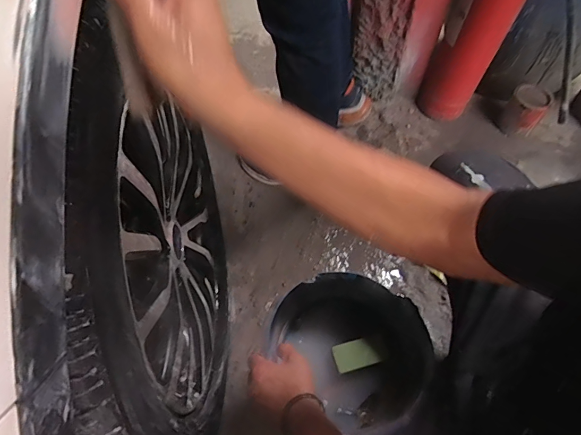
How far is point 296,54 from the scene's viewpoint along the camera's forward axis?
0.698 metres

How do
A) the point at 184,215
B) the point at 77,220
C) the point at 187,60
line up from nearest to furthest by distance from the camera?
the point at 187,60
the point at 77,220
the point at 184,215

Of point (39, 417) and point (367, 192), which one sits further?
point (367, 192)

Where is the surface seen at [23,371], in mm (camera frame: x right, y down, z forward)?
(-117, 68, 174)

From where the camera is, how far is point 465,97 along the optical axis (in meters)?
1.030

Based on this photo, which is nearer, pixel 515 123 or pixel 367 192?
pixel 367 192

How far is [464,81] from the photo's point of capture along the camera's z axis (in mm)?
1005

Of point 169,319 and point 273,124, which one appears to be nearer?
point 273,124

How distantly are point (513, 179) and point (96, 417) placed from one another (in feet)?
1.860

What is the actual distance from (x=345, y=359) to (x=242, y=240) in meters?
0.421

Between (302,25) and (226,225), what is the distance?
20.46 inches

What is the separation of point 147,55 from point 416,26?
874 millimetres

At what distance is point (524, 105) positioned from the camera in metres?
0.977

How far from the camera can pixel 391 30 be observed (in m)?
0.988

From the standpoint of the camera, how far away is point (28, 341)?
6.98 inches

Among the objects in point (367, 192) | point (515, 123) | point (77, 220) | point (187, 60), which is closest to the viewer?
point (187, 60)

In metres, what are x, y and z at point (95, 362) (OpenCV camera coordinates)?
(-0.150, 0.111, 0.305)

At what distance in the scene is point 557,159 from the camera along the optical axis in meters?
1.010

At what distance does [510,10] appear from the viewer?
83.4cm

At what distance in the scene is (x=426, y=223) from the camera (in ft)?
1.136

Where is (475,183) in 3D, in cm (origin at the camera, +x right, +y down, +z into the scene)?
(26.1, -4.8, 56.0)

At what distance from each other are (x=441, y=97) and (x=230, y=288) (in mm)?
744

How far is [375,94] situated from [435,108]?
0.172 m
